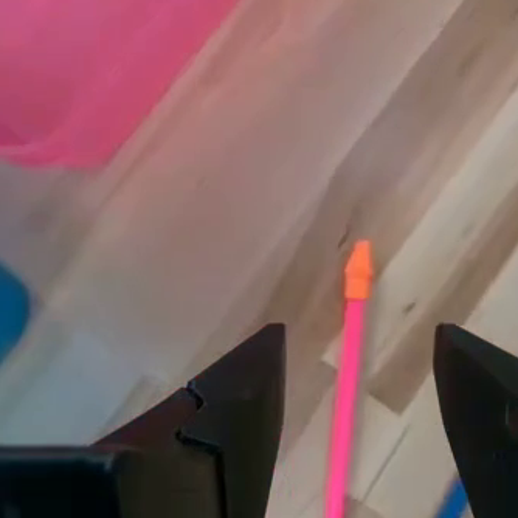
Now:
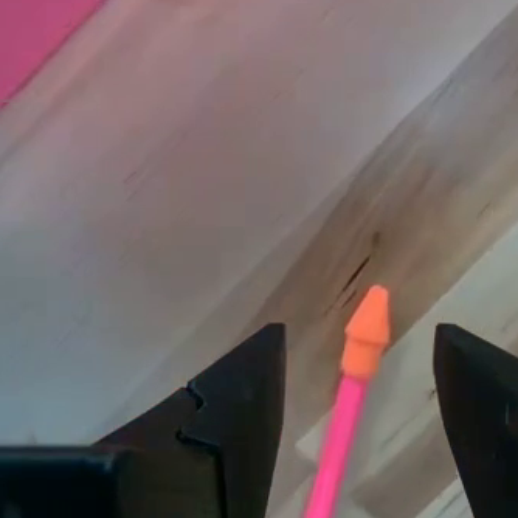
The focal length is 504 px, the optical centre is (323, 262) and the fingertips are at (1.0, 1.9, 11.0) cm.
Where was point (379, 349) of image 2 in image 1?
[370, 280]
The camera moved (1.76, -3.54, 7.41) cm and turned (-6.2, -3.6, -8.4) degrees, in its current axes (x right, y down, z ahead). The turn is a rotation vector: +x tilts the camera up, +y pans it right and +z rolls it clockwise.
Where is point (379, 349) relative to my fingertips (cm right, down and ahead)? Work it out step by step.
Match in image 1: (370, 280)
Lens distortion: small
Corrected for the turn = (370, 280) rotated by (6.2, 3.6, 8.4) degrees = (403, 235)
Shift in y = 235 - 349 = -114 px
Pixels from centre = 235 - 262 = -27 px
Depth = (focal length * move down - pixels from centre * move ahead) / shift = (504 * (-3.54) - (-27) * 7.41) / (-114) = (-1784.16 - (-200.07)) / (-114) = -1584.09 / (-114) = 13.9 cm
Right of the camera = (x - centre x) * depth / focal length = (379 - 323) * 13.9 / 504 = 1.5 cm
Down from the camera = (y - centre y) * depth / focal length = (349 - 262) * 13.9 / 504 = 2.4 cm
From the fingertips = (right, down, depth) - fingertips = (1.5, 2.4, 13.9) - (1.0, 1.9, 11.0) = (0.5, 0.5, 2.9) cm
Between the fingers? no
